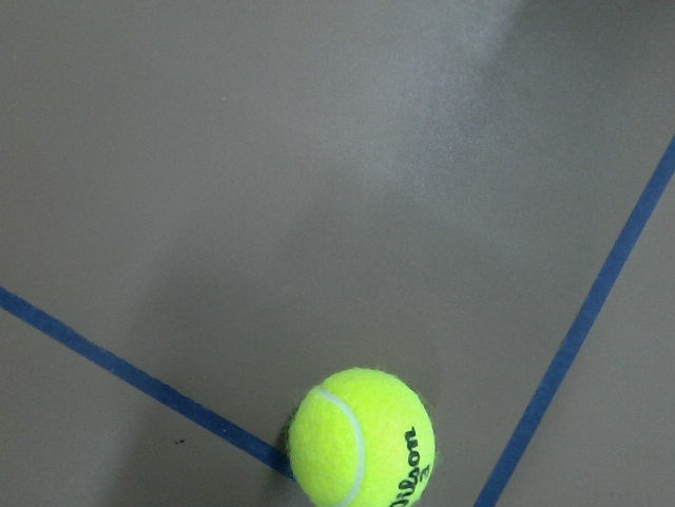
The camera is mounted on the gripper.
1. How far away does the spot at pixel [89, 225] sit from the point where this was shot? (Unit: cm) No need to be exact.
27 centimeters.
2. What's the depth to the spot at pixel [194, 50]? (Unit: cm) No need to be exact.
28 centimeters.
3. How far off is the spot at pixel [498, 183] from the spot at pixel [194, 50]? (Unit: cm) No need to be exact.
19 centimeters.
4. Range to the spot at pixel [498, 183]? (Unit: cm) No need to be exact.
27 centimeters.
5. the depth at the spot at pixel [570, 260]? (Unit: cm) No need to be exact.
27 centimeters.
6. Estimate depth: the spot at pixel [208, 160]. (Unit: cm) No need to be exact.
27 centimeters.
